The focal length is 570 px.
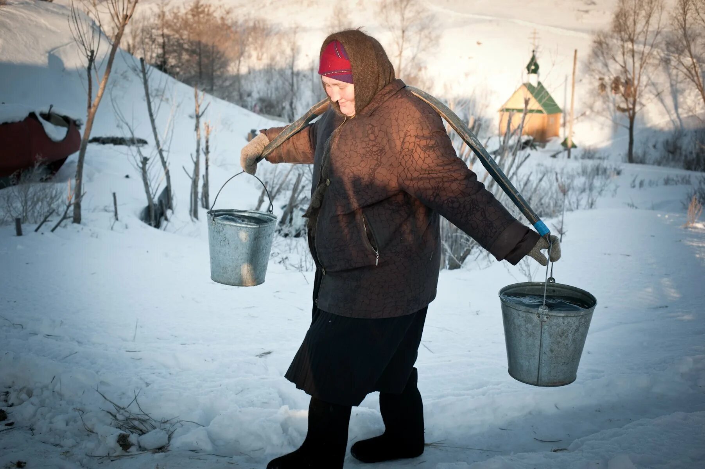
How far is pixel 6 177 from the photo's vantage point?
8172 millimetres

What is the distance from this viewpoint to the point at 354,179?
209 cm

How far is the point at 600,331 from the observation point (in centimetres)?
422

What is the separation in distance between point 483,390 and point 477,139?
1.59 m

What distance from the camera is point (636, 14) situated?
2314 centimetres

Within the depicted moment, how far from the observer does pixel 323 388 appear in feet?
6.86

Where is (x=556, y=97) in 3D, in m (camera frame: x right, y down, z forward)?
(11.09, -7.48, 30.83)

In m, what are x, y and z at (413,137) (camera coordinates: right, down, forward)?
(0.22, -0.35, 2.04)

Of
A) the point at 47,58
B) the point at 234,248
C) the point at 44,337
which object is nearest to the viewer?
the point at 234,248

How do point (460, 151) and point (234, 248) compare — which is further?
point (460, 151)

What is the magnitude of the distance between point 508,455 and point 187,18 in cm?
3322

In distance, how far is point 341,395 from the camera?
6.83 feet

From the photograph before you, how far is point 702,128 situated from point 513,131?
22.1 m

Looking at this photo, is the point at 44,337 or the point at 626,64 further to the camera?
the point at 626,64

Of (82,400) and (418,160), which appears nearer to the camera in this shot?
(418,160)

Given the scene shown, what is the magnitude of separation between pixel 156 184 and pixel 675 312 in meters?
8.64

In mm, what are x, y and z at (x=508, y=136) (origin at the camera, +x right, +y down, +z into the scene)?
(1819, -1145, 6621)

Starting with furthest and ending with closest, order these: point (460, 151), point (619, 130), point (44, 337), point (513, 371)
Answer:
point (619, 130), point (460, 151), point (44, 337), point (513, 371)

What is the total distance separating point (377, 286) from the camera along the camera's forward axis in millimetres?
2115

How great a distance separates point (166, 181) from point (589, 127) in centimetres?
2555

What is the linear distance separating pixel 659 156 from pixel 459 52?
577 inches

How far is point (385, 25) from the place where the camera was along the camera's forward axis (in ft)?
123

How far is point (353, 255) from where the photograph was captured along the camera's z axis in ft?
6.86
